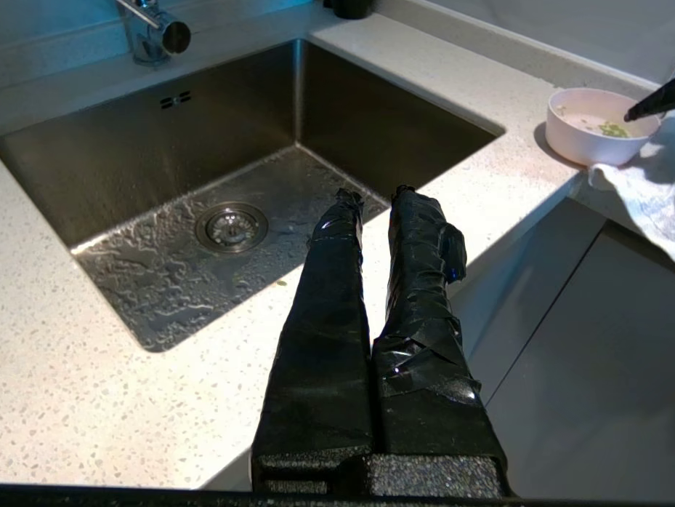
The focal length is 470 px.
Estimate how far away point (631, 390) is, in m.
0.648
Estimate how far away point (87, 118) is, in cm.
61.1
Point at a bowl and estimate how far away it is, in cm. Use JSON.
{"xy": [593, 138], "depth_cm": 50.0}
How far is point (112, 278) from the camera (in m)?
0.676
